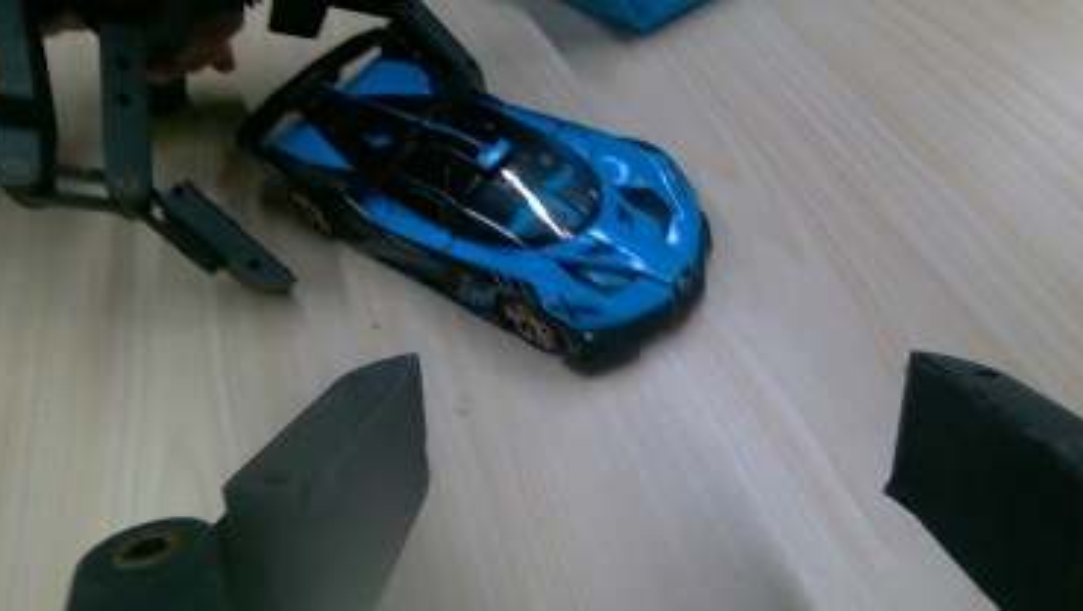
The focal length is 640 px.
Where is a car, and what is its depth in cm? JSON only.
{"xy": [532, 212], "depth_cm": 17.9}
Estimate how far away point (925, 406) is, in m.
0.084
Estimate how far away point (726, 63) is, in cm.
24.8
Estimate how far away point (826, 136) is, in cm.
22.1
